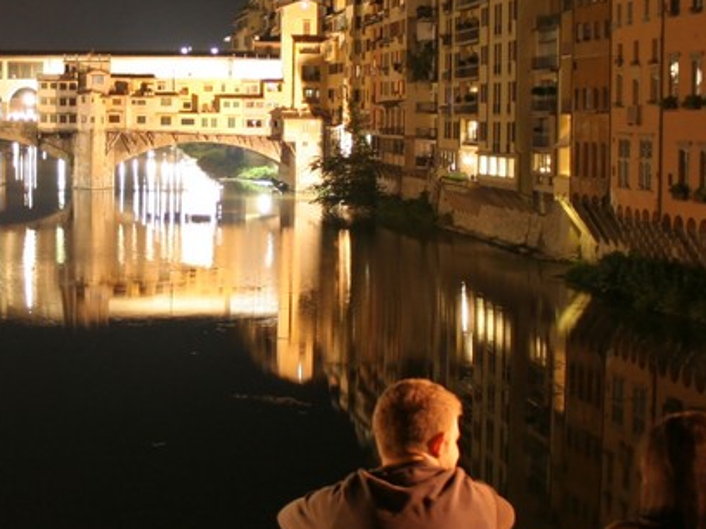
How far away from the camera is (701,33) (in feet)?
69.0

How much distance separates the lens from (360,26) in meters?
47.3

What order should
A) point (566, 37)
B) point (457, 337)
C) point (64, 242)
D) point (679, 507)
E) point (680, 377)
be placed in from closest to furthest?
point (679, 507)
point (680, 377)
point (457, 337)
point (566, 37)
point (64, 242)

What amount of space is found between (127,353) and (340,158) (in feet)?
75.1

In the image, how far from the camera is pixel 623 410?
53.6ft

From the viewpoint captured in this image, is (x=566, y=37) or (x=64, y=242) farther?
(x=64, y=242)

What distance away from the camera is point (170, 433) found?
15294mm

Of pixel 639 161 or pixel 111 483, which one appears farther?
pixel 639 161

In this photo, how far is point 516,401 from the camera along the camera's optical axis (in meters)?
17.2

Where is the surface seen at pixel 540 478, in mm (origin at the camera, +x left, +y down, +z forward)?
(-1812, 2087, 13888)

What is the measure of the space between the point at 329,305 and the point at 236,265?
6.78 m

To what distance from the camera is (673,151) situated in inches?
859

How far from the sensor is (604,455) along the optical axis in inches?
575

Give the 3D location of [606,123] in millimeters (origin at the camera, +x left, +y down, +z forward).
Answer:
(-4423, -2505, 24699)

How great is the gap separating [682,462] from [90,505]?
9.78 m

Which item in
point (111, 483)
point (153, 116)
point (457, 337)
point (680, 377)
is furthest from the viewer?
point (153, 116)

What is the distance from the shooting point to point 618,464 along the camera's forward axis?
14.3 m

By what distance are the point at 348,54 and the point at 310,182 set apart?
5529 millimetres

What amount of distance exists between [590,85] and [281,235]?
13932 millimetres

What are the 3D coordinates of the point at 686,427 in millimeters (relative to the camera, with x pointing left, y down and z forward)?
(-764, 376, 3323)

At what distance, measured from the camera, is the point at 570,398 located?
677 inches

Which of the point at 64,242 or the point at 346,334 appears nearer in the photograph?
the point at 346,334

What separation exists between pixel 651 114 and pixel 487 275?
17.4ft
